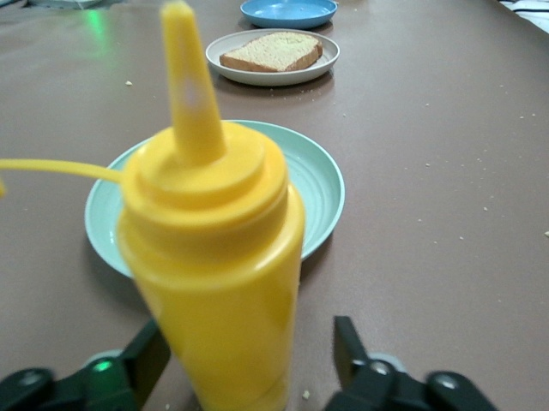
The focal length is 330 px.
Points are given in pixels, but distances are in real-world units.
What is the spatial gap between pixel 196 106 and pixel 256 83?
407mm

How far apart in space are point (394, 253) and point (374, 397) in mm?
166

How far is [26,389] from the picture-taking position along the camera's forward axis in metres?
0.096

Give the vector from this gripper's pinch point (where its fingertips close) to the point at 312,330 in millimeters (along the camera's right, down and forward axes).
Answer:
(33, 16, 39)

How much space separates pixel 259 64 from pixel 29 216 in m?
0.331

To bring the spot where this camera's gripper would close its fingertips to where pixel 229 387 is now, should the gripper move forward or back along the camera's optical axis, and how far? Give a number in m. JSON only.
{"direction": "back", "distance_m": 0.052}

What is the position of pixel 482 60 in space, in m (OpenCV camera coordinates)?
(0.329, -0.235, 0.525)

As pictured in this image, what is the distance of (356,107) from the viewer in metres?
0.414

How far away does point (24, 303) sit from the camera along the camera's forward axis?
0.217 meters

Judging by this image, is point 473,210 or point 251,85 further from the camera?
point 251,85

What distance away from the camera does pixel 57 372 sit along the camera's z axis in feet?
0.609

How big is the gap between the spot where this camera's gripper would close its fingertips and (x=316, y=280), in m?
0.076

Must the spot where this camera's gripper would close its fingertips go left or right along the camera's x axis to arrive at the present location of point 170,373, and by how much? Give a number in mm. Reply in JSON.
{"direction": "left", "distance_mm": 49}

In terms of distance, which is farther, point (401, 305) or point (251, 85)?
point (251, 85)

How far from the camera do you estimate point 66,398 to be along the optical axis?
3.97 inches

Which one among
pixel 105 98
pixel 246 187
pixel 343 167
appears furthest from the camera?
pixel 105 98

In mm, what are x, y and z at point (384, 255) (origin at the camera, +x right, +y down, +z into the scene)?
(79, 36, 244)

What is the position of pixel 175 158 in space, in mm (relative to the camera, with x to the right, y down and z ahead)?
(-21, -10, 67)

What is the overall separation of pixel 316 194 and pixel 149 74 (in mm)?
363

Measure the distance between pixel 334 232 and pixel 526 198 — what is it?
7.02 inches

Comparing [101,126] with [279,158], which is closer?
[279,158]

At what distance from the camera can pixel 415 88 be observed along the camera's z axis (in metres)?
0.452

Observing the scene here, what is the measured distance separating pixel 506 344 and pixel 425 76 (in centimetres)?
40.5

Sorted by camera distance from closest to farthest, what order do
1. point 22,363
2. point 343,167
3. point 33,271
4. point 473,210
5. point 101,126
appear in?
1. point 22,363
2. point 33,271
3. point 473,210
4. point 343,167
5. point 101,126

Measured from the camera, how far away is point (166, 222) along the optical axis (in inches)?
2.42

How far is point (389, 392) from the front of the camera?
97 mm

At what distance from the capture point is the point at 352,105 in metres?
0.416
